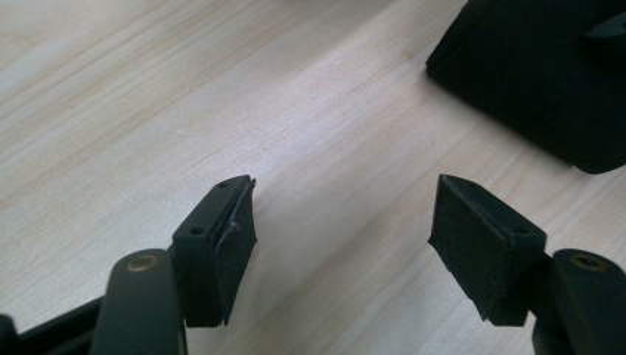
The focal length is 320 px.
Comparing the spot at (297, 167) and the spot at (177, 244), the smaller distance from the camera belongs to the spot at (177, 244).
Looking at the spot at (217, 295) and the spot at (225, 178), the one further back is the spot at (225, 178).
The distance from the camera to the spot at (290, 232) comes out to 0.121 m.
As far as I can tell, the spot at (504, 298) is 0.066 m from the camera.
